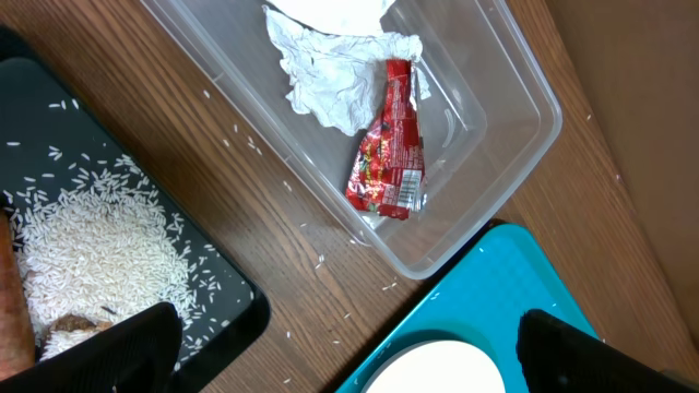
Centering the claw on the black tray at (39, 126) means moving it 216 mm left and 10 mm up.
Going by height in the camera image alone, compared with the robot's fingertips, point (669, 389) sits lower.
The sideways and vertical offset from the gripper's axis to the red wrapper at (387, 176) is 33 mm right and 49 mm down.
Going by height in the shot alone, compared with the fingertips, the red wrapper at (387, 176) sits higher.
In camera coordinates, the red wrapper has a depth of 314 mm.
